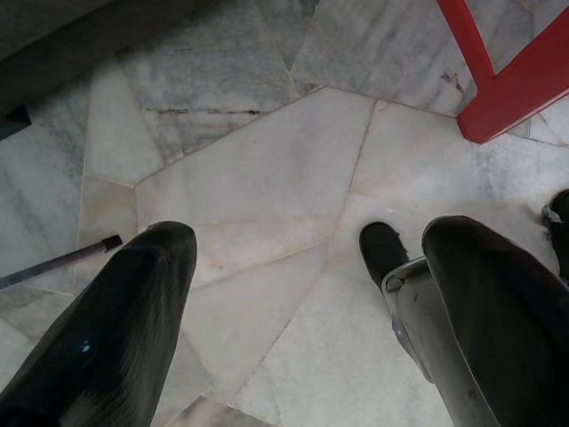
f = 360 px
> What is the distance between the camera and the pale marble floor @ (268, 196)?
26.1 inches.
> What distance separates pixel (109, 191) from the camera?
28.2 inches.
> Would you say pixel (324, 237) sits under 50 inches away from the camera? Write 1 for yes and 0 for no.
1
